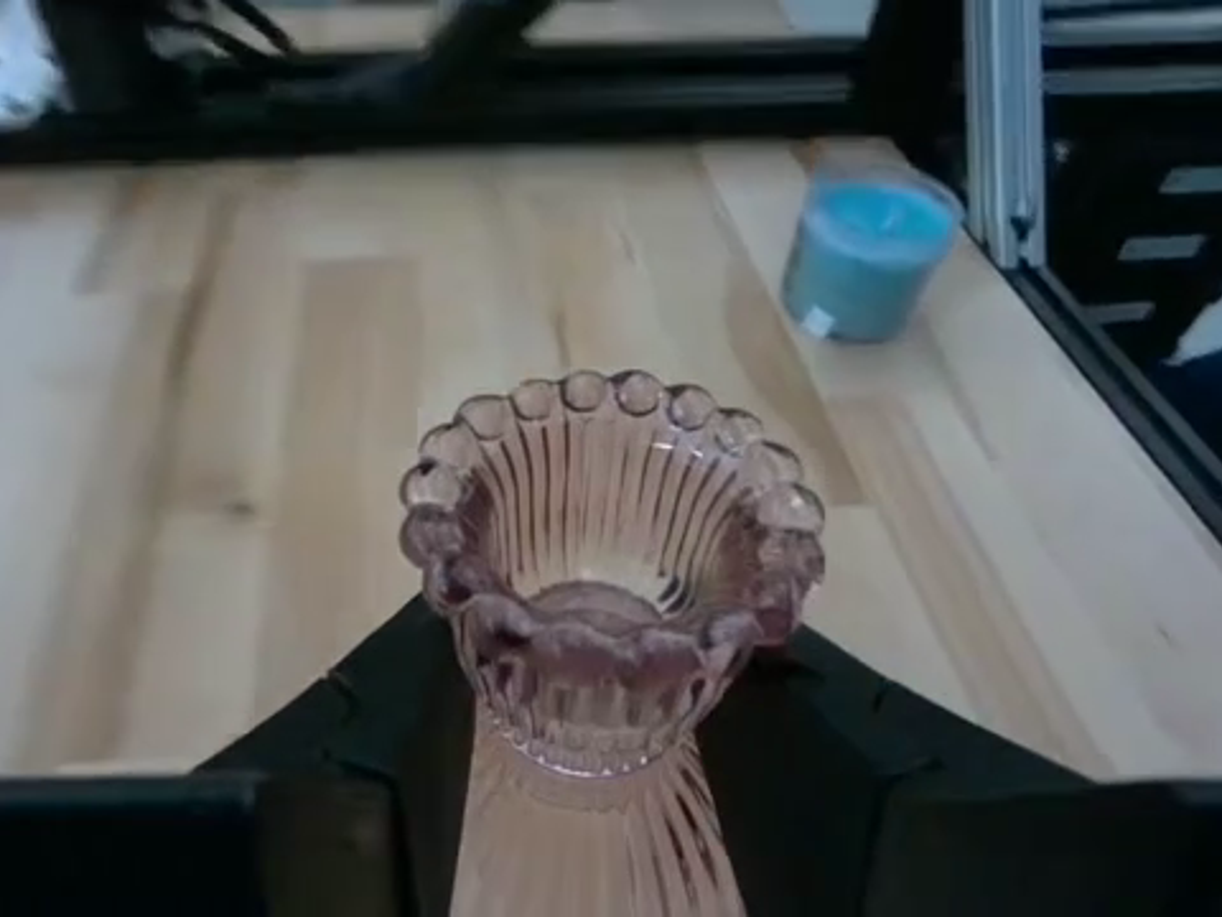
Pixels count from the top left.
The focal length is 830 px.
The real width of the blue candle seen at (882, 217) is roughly 45 mm.
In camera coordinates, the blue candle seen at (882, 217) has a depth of 283 mm.
